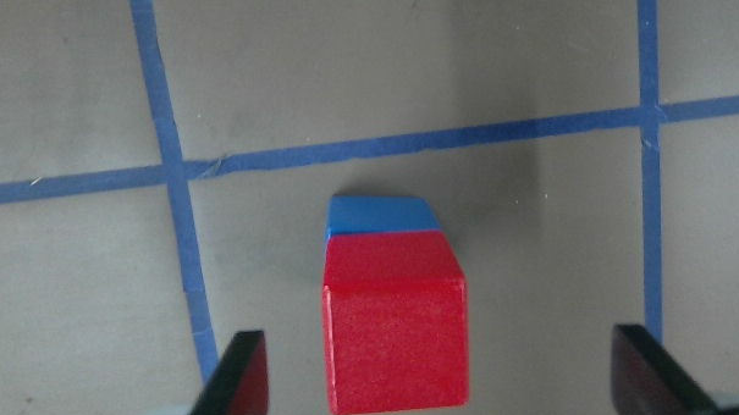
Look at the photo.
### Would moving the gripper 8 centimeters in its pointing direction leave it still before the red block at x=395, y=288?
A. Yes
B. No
B

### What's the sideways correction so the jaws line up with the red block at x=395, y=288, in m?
0.011 meters left.

